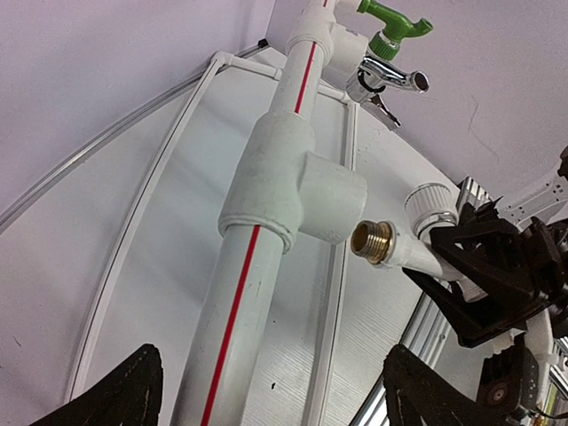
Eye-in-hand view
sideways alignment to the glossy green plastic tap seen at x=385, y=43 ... right 5.5in
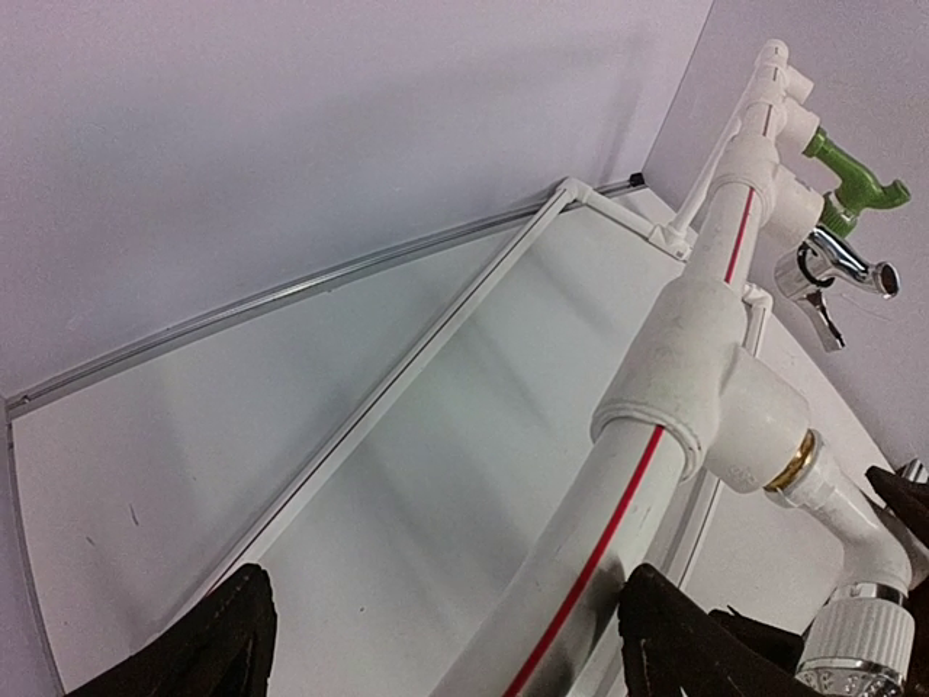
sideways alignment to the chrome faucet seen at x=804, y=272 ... right 8.0in
